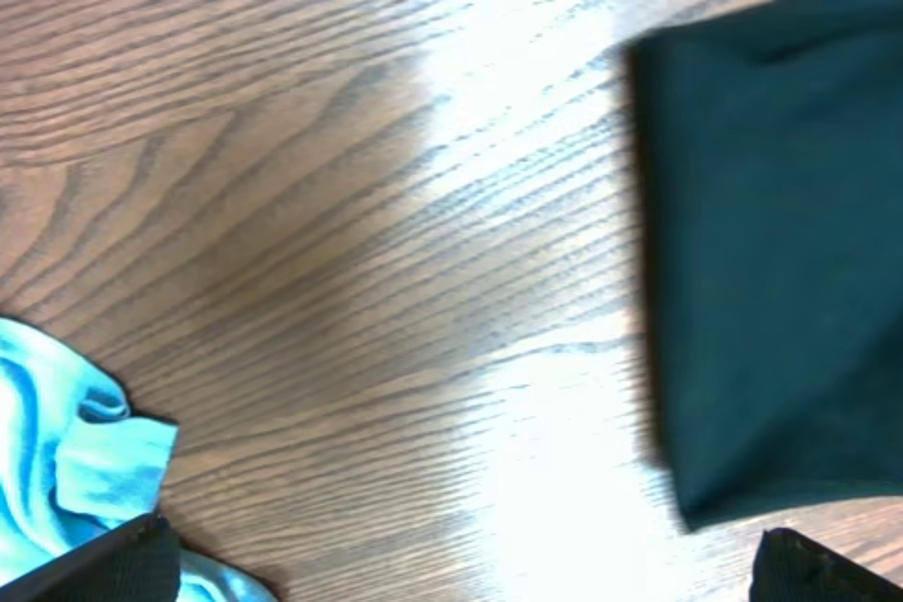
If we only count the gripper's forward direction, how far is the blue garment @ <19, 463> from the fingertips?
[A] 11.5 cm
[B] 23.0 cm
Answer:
[A]
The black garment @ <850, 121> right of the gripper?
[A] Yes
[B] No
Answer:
[A]
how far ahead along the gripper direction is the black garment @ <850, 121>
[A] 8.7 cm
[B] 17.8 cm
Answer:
[B]
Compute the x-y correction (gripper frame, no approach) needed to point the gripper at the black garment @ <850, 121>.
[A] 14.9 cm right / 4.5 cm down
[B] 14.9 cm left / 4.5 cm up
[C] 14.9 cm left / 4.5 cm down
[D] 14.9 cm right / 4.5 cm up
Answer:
[D]
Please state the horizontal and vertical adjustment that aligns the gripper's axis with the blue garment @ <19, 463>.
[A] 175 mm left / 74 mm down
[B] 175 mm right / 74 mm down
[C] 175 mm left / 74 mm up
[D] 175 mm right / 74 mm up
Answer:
[A]
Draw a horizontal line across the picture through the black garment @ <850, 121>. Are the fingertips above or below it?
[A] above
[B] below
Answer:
[B]
